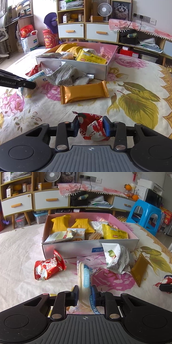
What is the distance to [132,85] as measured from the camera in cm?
25.3

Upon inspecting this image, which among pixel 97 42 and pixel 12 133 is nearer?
pixel 12 133

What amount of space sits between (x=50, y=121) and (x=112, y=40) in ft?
3.680

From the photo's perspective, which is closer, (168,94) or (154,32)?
(168,94)

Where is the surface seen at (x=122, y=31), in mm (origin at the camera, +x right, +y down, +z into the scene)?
(391, -605, 937)

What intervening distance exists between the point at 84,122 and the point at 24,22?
84.79 inches

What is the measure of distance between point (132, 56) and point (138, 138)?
3.908 feet

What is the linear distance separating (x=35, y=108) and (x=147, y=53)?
1206 mm

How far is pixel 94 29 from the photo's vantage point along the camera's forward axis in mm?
1036

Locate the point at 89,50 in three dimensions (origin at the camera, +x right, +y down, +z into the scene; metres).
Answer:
(0.011, -0.112, 0.306)

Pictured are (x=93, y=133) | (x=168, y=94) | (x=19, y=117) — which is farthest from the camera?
(x=168, y=94)

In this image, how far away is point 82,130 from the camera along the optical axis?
4.74 inches

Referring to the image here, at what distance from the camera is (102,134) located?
0.116 m

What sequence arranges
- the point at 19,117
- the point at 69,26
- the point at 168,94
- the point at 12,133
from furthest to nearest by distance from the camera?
the point at 69,26 > the point at 168,94 > the point at 19,117 > the point at 12,133

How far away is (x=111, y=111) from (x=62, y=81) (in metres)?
0.126

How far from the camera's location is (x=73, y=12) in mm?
1112

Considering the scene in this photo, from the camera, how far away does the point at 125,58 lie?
0.392 metres

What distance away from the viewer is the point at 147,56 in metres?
1.006

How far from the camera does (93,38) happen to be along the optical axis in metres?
1.115

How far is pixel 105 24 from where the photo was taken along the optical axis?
953 millimetres

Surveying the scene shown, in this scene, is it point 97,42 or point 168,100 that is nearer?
point 168,100

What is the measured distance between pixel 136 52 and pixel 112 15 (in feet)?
1.918

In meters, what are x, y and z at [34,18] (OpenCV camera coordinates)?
(-1.018, -1.323, 1.438)
